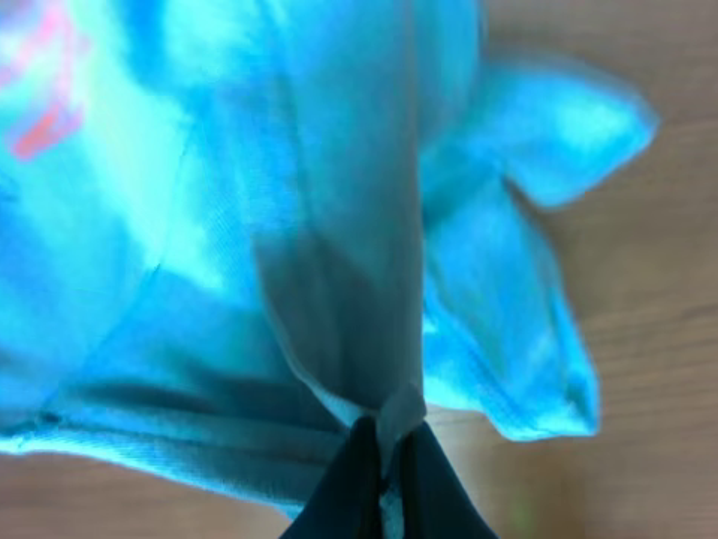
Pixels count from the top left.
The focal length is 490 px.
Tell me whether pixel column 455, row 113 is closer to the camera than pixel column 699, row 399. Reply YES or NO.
YES
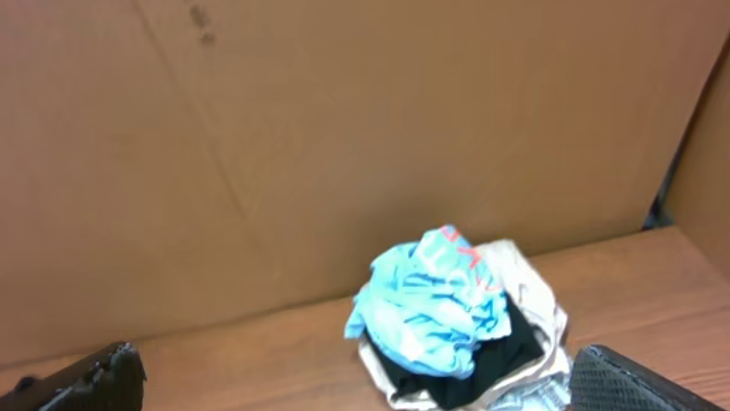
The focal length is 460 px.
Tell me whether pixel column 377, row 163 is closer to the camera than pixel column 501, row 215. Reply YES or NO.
YES
